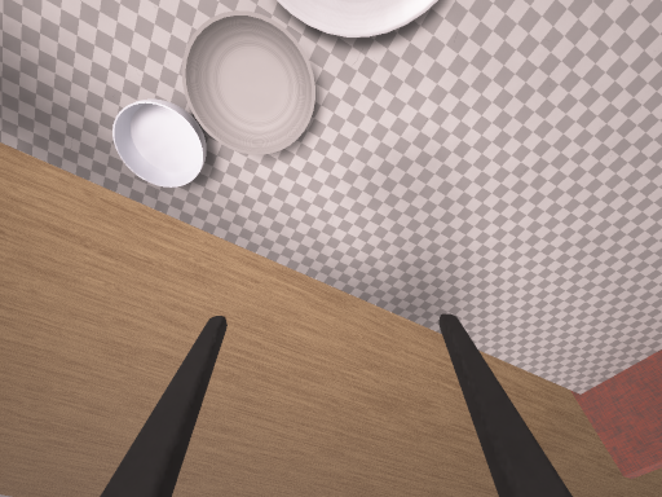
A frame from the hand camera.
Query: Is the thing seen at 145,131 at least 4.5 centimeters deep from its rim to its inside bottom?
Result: no
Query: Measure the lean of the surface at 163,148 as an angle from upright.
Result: 90°
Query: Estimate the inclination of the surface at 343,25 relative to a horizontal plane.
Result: 29°
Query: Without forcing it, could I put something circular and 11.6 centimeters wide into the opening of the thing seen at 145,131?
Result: no
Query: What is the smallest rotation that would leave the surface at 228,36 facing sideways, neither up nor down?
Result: 52°
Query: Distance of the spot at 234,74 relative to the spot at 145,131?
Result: 10.4 centimeters
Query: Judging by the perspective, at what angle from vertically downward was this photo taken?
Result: 36°
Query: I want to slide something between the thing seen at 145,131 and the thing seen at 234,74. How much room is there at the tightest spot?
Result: 0.5 centimeters
